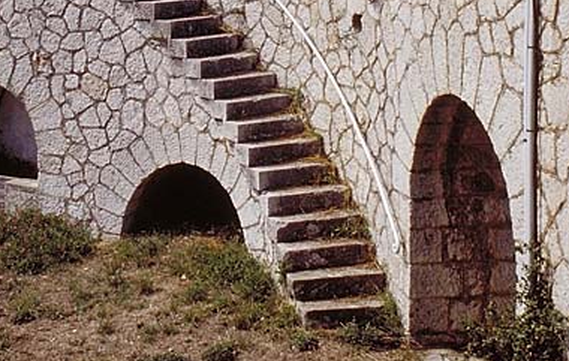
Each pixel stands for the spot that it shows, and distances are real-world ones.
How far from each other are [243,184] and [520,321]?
4857 mm

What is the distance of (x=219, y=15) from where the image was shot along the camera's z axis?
41.8 feet

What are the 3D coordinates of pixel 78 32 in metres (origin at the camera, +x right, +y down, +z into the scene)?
(-2.18, -1.58, 13.22)

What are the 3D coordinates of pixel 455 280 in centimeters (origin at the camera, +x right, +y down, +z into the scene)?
(128, 75, 952)

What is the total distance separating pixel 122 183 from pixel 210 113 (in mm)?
1524

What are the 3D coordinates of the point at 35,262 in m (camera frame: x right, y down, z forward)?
(-2.40, 0.79, 11.92)

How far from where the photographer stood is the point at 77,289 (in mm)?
11138

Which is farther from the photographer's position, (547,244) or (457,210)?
(457,210)

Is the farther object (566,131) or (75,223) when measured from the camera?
(75,223)

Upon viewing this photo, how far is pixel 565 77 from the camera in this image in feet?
21.5

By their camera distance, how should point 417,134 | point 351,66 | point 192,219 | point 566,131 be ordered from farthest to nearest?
1. point 192,219
2. point 351,66
3. point 417,134
4. point 566,131

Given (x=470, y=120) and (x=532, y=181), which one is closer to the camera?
(x=532, y=181)

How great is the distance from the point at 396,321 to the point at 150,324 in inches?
78.4

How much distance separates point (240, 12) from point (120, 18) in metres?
1.29

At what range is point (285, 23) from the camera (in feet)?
38.9

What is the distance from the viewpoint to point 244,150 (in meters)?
11.2

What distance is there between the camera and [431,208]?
368 inches

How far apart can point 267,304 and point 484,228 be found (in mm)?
1907

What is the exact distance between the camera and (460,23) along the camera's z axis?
26.4ft

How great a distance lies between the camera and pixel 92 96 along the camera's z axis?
42.8ft

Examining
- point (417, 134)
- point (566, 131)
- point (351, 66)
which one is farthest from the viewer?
point (351, 66)

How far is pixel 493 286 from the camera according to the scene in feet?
31.6

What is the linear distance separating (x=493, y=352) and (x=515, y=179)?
0.99m
